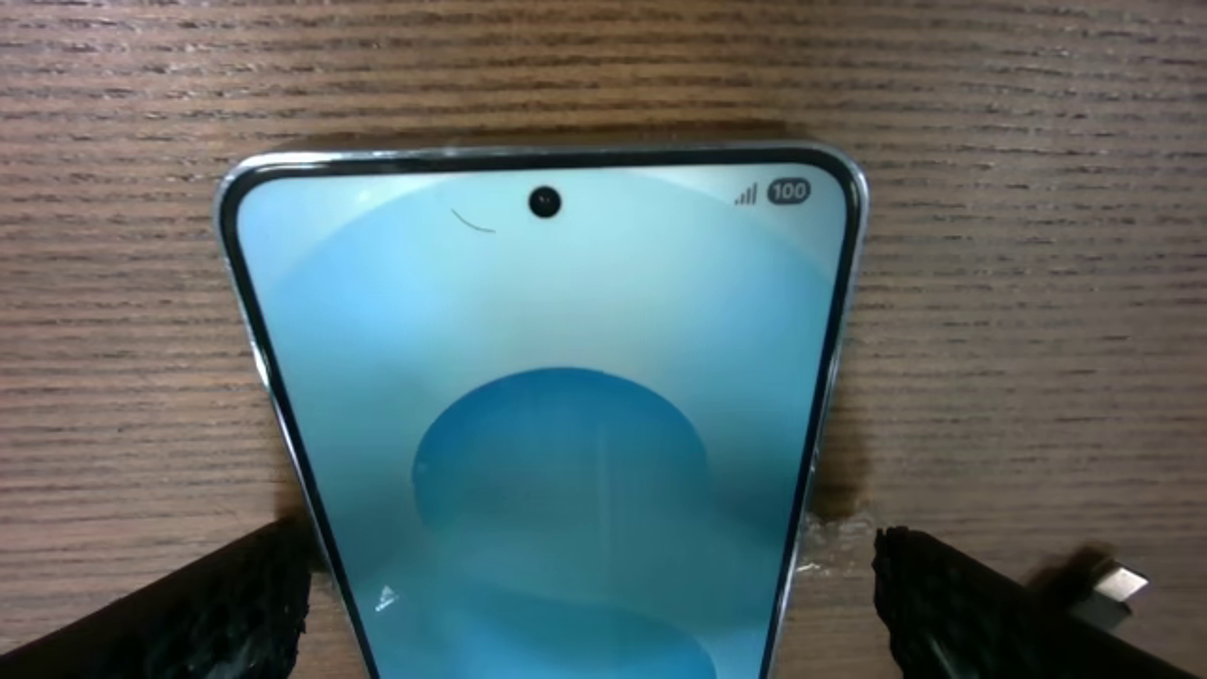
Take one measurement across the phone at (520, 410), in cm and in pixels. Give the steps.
Real size ≈ 7.1 cm
Opposite edges: (278, 410), (823, 410)
Apparent size = 823 - 278 = 545 px
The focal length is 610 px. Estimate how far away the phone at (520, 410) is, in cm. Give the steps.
Distance from the camera = focal length × real size / apparent size = 610 × 7.1 / 545 = 7.9 cm
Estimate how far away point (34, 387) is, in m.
0.082
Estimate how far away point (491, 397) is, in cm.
7.7
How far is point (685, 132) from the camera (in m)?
0.071
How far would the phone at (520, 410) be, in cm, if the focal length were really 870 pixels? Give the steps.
Distance from the camera = focal length × real size / apparent size = 870 × 7.1 / 545 = 11.3 cm
